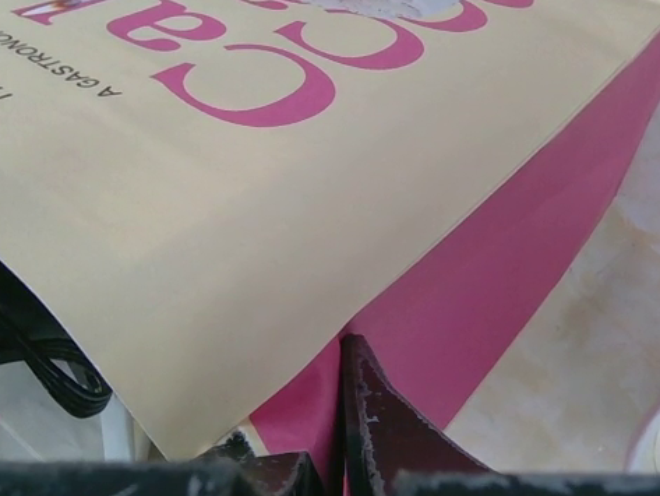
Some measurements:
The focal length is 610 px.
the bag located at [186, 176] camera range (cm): 13.6
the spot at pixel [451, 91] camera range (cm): 17.8
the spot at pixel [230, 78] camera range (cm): 17.3
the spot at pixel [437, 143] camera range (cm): 16.2
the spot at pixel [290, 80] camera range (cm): 17.5
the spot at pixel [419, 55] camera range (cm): 19.5
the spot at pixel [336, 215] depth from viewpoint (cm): 13.6
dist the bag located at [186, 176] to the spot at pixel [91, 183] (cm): 2.0
